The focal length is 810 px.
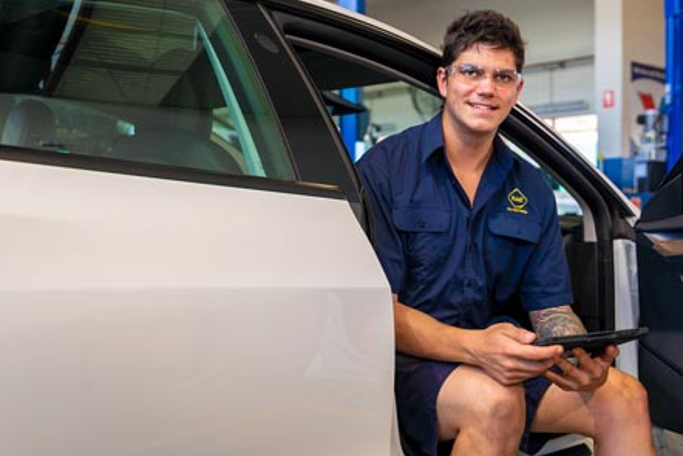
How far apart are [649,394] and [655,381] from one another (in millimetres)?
51

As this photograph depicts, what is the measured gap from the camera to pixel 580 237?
7.37 feet

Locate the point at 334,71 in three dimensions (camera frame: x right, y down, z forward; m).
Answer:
(-0.02, -0.43, 2.22)

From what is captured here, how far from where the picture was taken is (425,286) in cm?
173

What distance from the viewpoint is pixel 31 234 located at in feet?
3.46

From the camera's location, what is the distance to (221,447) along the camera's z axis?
118 centimetres

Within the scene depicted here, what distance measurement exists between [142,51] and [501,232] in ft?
2.80

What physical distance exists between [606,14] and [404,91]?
538cm

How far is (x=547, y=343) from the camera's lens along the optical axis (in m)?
1.43

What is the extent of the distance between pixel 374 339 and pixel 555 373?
0.48m

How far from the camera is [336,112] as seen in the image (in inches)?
103

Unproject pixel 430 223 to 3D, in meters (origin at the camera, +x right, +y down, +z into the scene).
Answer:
(0.19, -0.01, 1.72)

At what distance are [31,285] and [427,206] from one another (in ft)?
3.00

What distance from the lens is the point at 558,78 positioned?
12.2m

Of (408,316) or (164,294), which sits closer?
(164,294)

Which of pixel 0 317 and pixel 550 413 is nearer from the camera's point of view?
pixel 0 317

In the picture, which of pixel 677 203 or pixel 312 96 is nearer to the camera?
pixel 312 96

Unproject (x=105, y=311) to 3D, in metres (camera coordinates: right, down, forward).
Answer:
(-0.31, 0.11, 1.08)

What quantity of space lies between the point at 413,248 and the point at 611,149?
8.87 m

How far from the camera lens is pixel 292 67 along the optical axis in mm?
1477

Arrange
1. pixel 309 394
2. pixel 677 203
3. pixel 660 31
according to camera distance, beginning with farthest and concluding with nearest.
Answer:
pixel 660 31, pixel 677 203, pixel 309 394

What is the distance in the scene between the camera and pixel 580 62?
11802 millimetres

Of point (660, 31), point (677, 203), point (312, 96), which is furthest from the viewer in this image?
point (660, 31)
